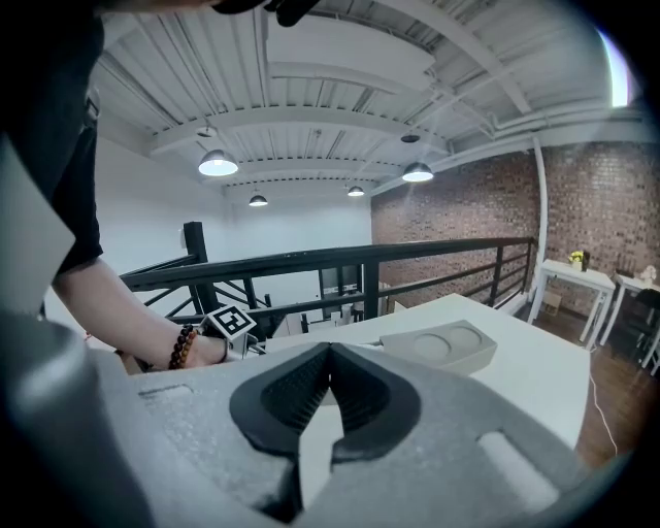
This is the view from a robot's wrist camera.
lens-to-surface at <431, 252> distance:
73 cm
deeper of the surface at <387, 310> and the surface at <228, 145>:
the surface at <387, 310>
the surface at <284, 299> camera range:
559 cm
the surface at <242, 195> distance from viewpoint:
474 cm
